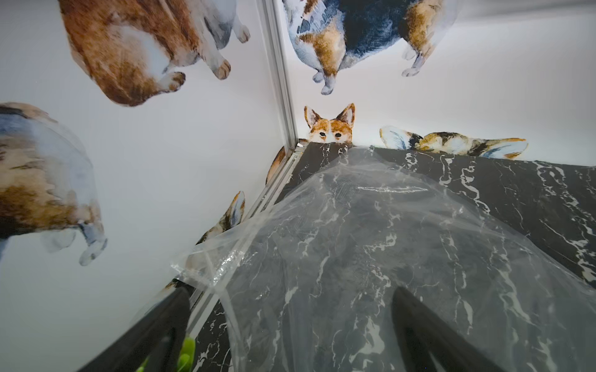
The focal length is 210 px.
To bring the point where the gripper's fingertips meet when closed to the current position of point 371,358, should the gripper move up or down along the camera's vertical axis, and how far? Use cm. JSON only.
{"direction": "down", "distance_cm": 15.2}

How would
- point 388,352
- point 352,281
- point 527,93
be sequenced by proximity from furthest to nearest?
1. point 527,93
2. point 352,281
3. point 388,352

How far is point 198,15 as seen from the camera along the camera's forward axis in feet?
1.117

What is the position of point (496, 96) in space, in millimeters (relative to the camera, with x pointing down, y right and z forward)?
(-158, 407, 414)

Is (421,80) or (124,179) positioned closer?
(124,179)

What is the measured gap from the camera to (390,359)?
0.251m

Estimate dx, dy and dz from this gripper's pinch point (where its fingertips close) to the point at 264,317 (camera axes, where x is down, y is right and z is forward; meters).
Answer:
(0.139, -0.040, 0.215)

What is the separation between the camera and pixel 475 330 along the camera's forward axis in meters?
0.256

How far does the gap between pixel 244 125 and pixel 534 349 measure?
0.547m

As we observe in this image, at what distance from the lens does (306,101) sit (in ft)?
1.889

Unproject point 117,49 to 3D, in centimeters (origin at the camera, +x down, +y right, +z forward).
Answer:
(-14.7, -20.7, 24.8)

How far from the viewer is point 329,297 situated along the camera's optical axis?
1.027 ft

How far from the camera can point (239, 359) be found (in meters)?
0.279

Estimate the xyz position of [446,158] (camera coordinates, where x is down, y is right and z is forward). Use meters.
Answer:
(-0.048, 0.352, 0.472)

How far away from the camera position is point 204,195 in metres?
0.400

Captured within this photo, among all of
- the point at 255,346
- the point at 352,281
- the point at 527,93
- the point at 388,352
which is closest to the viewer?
the point at 388,352

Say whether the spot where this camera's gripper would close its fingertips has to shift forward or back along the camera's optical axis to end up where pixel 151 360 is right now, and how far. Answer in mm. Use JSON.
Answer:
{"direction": "back", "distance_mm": 18}

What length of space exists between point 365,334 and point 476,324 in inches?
5.36

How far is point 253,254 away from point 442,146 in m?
0.503

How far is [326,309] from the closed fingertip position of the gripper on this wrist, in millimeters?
247

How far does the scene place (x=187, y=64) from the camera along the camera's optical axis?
13.14 inches

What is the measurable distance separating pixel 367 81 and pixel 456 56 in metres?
0.165

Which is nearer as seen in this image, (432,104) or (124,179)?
(124,179)

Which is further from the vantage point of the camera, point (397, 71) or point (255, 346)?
point (397, 71)

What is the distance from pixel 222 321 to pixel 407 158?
0.491m

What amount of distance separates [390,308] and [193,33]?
0.490 m

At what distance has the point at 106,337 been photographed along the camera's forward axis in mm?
278
